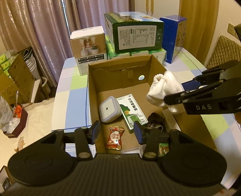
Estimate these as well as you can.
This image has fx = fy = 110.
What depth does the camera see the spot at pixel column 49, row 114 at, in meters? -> 0.668 meters
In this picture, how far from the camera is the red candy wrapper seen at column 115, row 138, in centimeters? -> 28.2 centimeters
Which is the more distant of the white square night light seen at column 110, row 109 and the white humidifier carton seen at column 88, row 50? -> The white humidifier carton
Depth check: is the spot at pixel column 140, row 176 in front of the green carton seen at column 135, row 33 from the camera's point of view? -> Yes
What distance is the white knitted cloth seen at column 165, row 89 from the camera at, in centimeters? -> 17.9 centimeters
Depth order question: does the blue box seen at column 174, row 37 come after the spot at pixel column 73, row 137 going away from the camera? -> Yes
